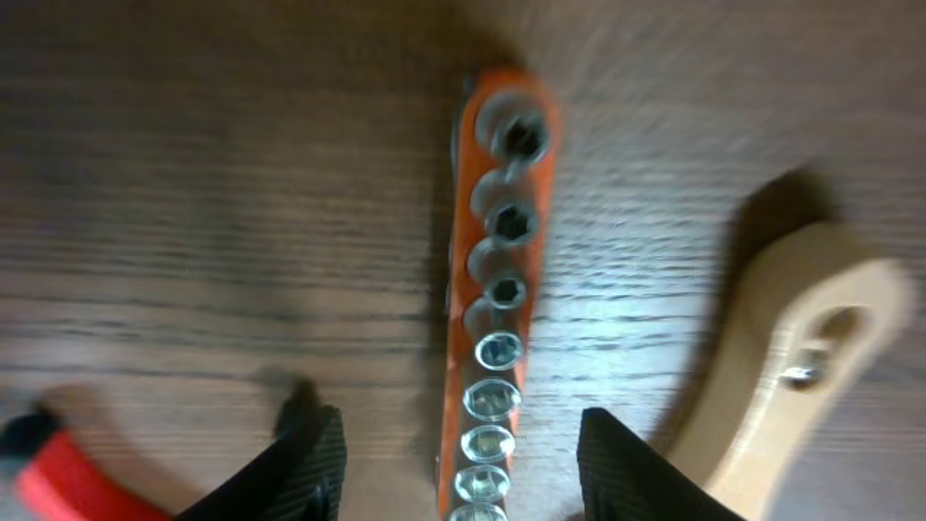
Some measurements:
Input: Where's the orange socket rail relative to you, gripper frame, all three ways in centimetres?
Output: 0.3 cm to the right, 5.4 cm up and 0.6 cm forward.
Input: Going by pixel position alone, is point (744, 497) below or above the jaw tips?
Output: Point (744, 497) appears below the jaw tips in the picture.
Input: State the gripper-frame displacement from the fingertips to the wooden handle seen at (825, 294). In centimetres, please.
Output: The move is 7.2 cm to the right, 2.7 cm up and 0.8 cm forward.
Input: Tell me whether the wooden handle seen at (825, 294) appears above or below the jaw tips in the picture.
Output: The wooden handle seen at (825, 294) appears above the jaw tips in the picture.
